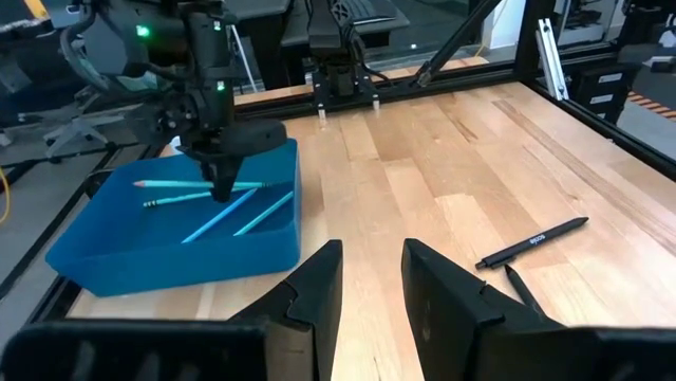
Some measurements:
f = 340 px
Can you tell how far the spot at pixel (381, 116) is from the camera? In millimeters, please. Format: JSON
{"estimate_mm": 636}

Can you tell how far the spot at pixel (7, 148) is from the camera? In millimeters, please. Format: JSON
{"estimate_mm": 2773}

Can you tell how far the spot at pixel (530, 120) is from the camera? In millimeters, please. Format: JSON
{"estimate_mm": 563}

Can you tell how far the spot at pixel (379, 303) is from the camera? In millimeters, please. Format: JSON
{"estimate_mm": 328}

